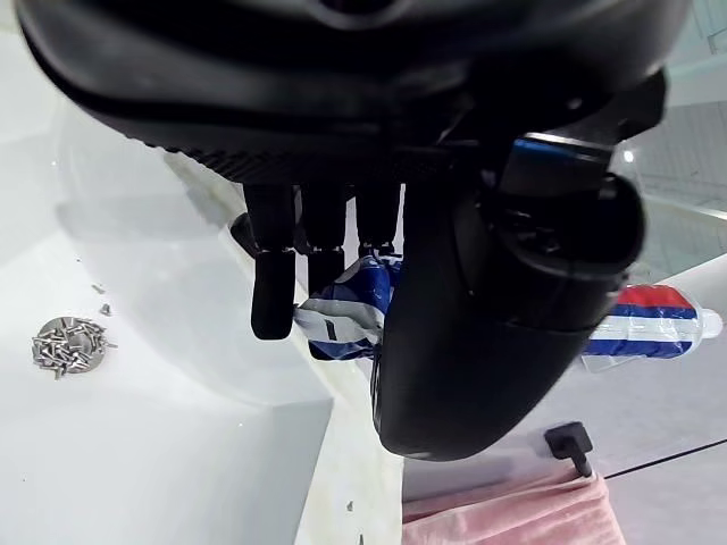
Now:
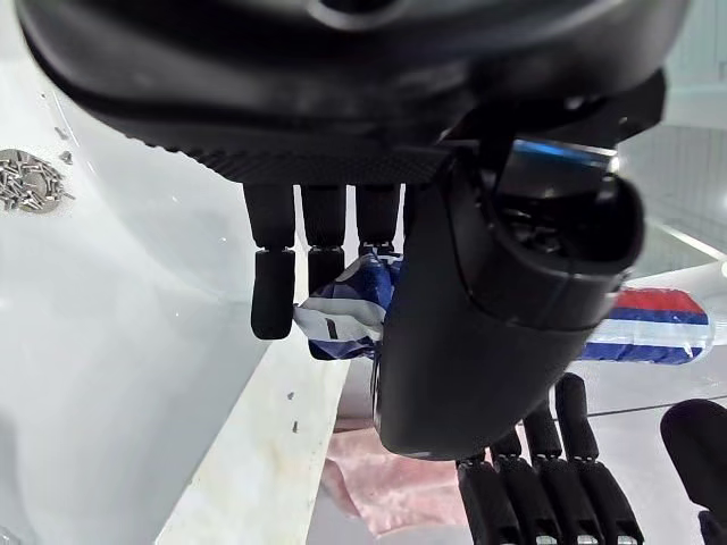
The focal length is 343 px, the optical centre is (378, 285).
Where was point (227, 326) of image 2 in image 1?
[275, 438]
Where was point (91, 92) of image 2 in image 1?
on the gripper
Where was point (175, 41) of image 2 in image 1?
on the gripper
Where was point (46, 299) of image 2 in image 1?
[100, 456]
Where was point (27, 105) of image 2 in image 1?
[65, 273]
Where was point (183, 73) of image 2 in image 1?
on the gripper
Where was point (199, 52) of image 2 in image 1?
on the gripper
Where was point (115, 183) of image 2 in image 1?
[152, 323]
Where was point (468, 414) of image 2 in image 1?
on the gripper
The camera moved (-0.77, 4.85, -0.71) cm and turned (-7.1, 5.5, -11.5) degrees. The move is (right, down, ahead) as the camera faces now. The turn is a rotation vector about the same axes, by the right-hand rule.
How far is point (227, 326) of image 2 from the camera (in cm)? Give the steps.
In image 1: (275, 438)
Lens distortion: small
Without the rotation = (275, 438) rotated by (7.1, -5.5, 11.5) degrees = (219, 368)
Disparity in y = 368 - 326 = 42 px
Pixels from centre = 368 - 285 = 83 px
Depth = (focal length * move down - pixels from centre * move ahead) / disparity = (343 * 4.85 - 83 * (-0.71)) / 42 = (1663.55 - (-58.93)) / 42 = 1722.48 / 42 = 41.0 cm
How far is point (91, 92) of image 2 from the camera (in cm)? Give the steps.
In image 1: it moves with the camera, so can't triangulate
Depth by eye ~ 4.7 cm
